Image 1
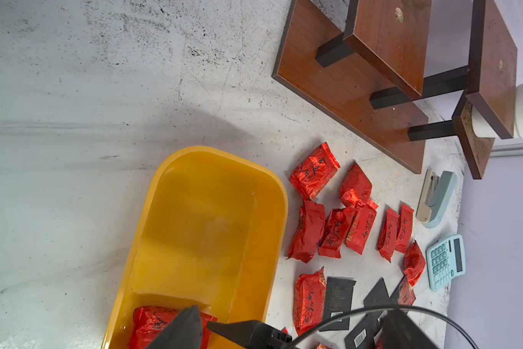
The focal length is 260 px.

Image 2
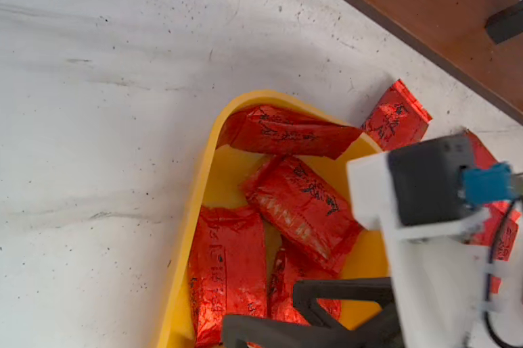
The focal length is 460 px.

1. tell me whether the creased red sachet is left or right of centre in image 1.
right
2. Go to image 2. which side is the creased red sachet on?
right
